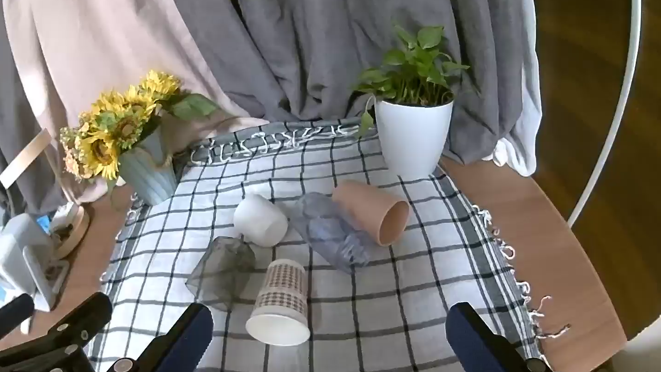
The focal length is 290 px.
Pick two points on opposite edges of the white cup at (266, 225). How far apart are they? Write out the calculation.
Real size ~ 8.3 cm
Edge pixels: (238, 206), (282, 237)
Size in pixels = sqrt((282 - 238)**2 + (237 - 206)**2) = 54 px
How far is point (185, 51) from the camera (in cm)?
49.2
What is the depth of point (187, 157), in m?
0.628
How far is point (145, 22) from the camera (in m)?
0.379
